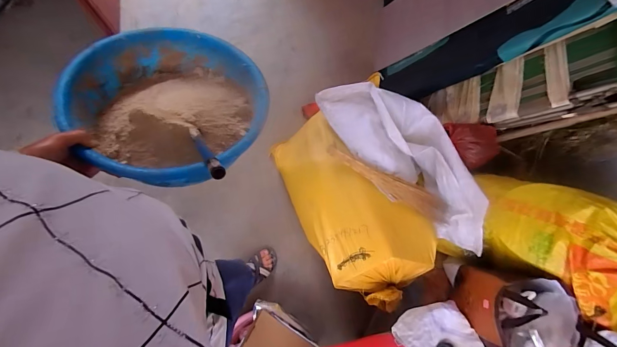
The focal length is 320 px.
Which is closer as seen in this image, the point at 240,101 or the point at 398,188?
the point at 240,101

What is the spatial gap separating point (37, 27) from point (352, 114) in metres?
1.58

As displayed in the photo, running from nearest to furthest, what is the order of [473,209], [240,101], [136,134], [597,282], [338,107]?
[136,134] < [240,101] < [597,282] < [473,209] < [338,107]

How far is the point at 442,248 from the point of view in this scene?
124.7cm

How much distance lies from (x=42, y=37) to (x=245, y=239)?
1.40m

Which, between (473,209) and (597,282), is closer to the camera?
(597,282)

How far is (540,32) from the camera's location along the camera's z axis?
999 millimetres

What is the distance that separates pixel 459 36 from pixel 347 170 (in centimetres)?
68.2

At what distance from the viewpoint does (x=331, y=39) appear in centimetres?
196.0

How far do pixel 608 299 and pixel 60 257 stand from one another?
1198 mm

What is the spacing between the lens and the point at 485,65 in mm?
1148

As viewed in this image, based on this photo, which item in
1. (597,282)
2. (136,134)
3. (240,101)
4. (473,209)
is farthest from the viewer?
(473,209)

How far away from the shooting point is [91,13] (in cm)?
154.3

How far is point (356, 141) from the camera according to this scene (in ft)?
4.01

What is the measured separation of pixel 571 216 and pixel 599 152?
347 mm

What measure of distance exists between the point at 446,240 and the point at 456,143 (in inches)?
14.34

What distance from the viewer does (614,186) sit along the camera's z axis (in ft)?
3.74

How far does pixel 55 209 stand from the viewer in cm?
26.3

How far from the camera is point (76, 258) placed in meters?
0.24

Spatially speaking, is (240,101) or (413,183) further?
(413,183)

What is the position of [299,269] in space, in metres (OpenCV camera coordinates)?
(-0.039, 0.402, 1.348)

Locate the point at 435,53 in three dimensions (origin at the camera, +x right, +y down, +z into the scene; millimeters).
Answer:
(521, -491, 1323)

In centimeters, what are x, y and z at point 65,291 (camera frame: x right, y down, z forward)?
(-16.4, 7.9, 21.8)
